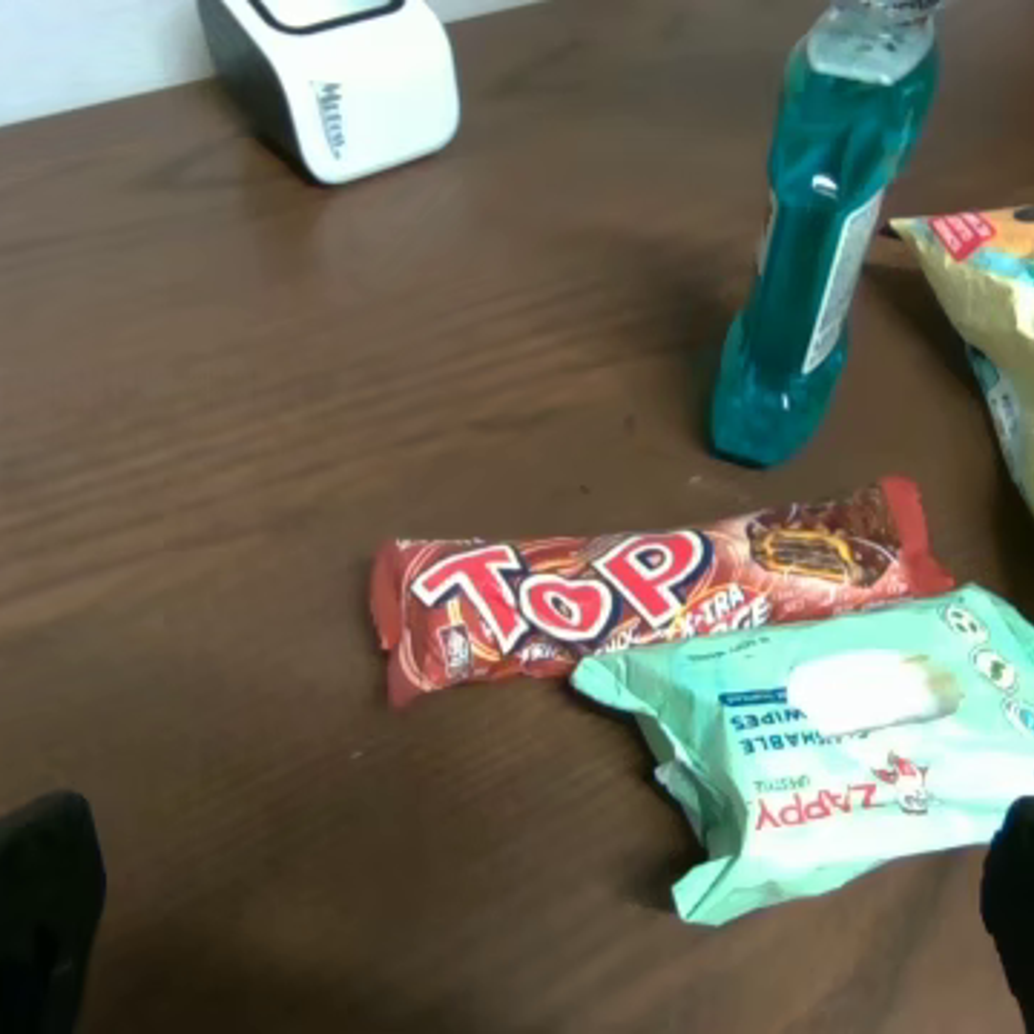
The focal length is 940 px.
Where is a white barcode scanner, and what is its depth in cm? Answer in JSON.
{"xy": [337, 67], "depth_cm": 41.2}
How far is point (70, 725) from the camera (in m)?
0.253
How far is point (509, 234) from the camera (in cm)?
42.1
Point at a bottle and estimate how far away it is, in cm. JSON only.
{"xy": [860, 67], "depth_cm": 23.1}
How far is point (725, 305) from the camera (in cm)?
38.9
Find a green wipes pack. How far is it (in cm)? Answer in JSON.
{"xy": [854, 733], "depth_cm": 21.7}
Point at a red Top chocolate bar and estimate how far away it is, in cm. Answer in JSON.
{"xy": [489, 607], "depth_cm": 25.6}
